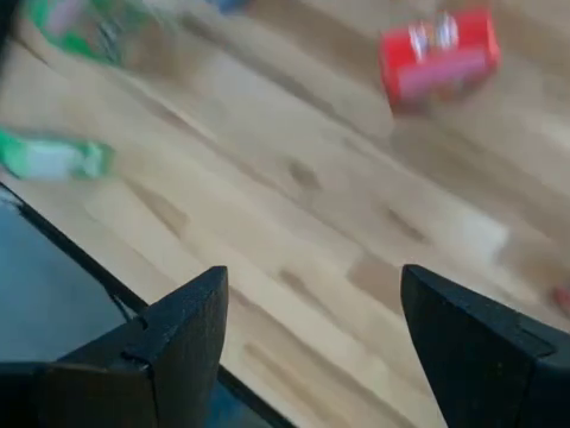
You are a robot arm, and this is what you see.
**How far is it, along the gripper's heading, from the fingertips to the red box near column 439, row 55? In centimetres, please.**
17.5 centimetres

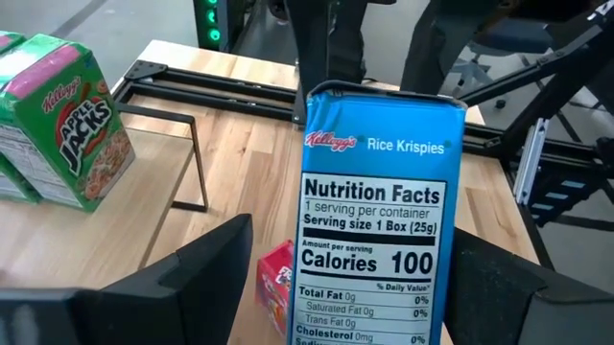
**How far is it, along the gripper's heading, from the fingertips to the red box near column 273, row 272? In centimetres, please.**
14.4 centimetres

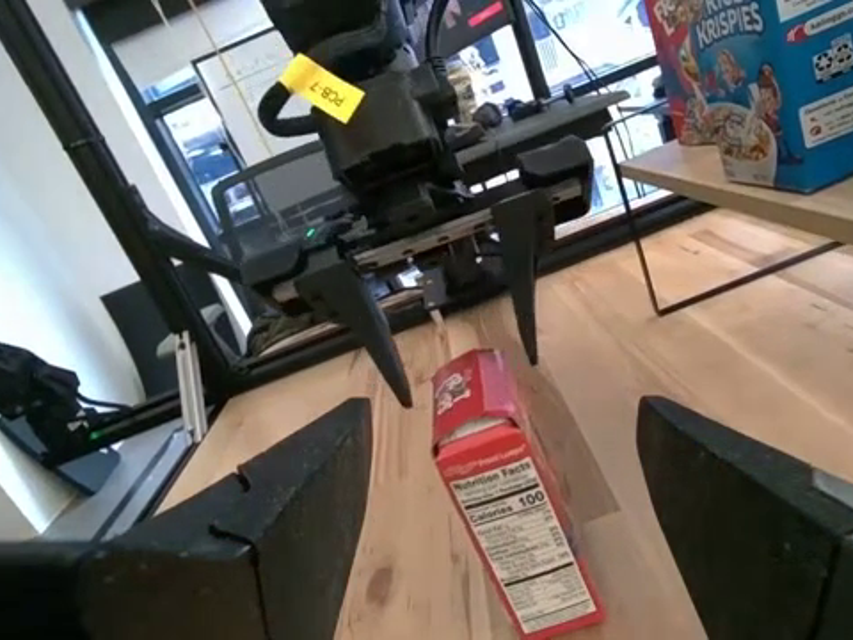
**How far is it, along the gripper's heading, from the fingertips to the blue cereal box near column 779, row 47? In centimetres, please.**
17.0 centimetres

